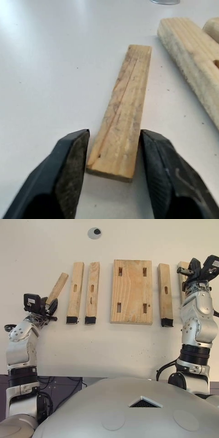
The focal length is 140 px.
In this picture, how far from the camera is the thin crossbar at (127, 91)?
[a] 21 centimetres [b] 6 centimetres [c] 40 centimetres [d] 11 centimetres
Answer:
d
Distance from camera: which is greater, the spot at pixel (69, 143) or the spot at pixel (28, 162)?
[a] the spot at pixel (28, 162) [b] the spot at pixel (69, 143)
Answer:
a
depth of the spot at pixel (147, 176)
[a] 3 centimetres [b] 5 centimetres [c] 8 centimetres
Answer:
c
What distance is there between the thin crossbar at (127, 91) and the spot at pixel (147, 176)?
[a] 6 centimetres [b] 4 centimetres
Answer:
a
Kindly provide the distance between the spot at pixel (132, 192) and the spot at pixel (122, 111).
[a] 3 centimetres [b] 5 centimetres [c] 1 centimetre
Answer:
b
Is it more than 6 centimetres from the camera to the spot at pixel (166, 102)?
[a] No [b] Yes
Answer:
b
